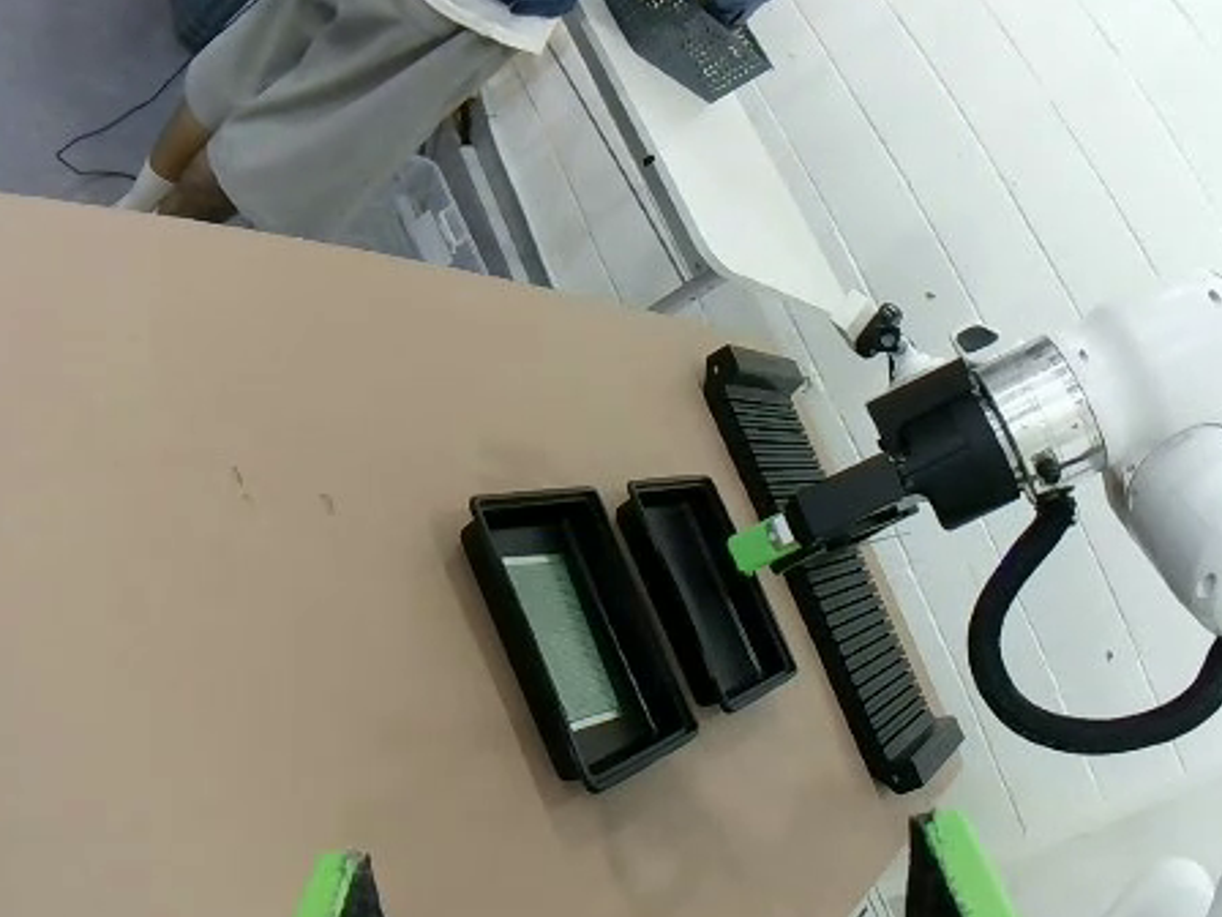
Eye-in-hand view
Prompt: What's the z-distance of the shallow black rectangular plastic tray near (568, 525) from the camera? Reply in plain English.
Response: That's 26.7 in.

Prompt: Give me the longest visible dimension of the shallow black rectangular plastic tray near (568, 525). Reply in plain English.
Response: Around 7.4 in long.

